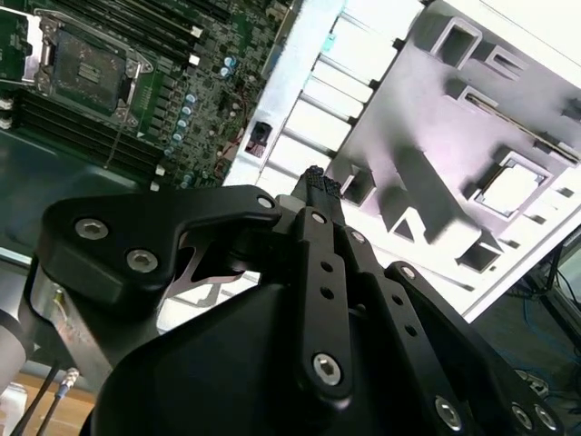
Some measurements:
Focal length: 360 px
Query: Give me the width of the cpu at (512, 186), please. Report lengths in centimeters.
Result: Close to 5.9 centimeters.
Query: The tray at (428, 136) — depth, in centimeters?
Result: Roughly 35.9 centimeters.
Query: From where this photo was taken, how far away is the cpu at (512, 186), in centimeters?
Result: Roughly 36.6 centimeters.
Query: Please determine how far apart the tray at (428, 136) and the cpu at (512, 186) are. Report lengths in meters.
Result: 0.103 meters
